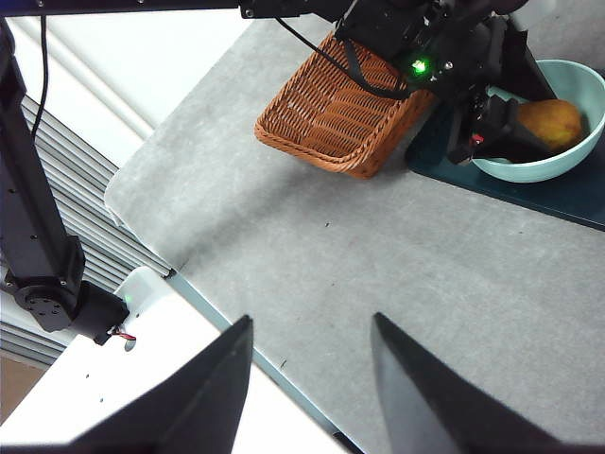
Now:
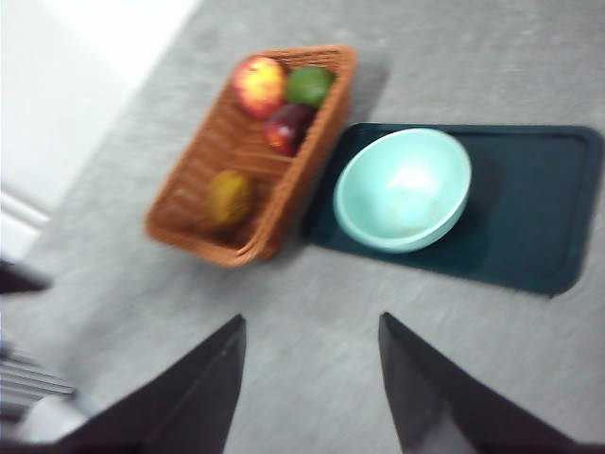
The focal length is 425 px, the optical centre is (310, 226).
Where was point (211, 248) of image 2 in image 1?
[314, 154]
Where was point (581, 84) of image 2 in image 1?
out of view
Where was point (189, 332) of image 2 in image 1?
[278, 233]
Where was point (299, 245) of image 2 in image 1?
[397, 171]
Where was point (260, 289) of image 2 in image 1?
[353, 205]
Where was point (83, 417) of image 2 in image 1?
[173, 289]
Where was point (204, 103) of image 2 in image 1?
[324, 28]
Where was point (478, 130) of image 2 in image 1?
out of view
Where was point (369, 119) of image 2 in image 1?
hidden
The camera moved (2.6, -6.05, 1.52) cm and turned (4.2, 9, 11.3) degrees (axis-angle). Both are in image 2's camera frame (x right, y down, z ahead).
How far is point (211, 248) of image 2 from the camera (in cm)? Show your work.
Same point in image 1: (314, 154)
Lens distortion: small
With the camera's turn undone = (314, 154) rotated by (-4.2, -9, -11.3) degrees = (236, 192)
Parallax in y = 192 - 248 = -56 px
Pixels from centre = 192 - 226 = -34 px
Depth = (focal length * move down - pixels from centre * move ahead) / parallax = (425 * (-6.05) - (-34) * 1.52) / (-56) = (-2571.25 - (-51.68)) / (-56) = -2519.57 / (-56) = 45.0 cm
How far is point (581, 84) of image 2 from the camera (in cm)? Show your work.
Same point in image 1: out of view, so can't triangulate
Estimated depth ≈ 41.3 cm
